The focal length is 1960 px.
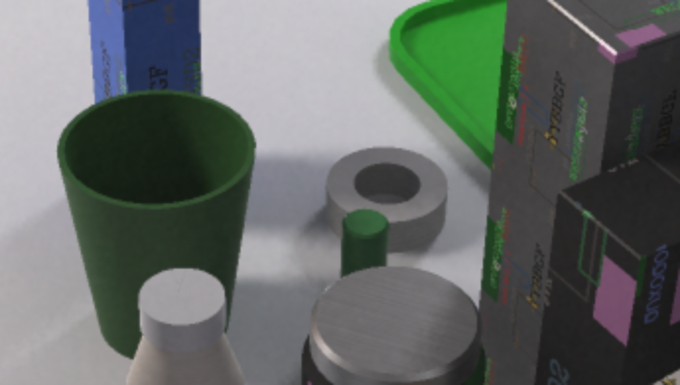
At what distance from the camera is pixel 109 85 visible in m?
0.91

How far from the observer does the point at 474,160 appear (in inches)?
38.47

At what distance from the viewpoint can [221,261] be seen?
82.7 cm

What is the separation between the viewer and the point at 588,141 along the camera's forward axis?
2.279ft

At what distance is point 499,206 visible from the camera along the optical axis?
764 mm

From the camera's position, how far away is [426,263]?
0.91 meters
